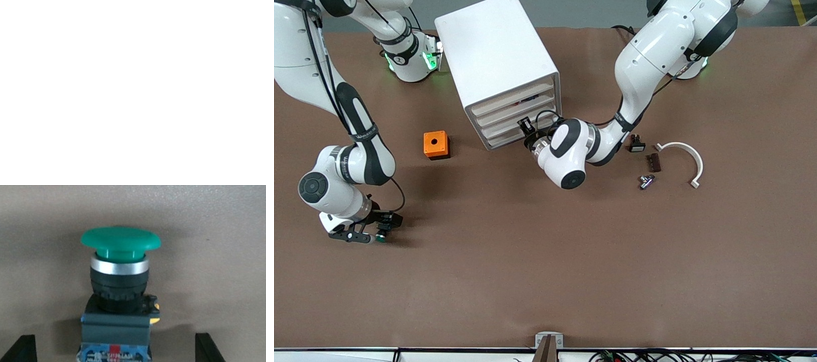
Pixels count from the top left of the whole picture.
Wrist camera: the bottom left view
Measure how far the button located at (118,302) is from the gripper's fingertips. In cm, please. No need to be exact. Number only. 4
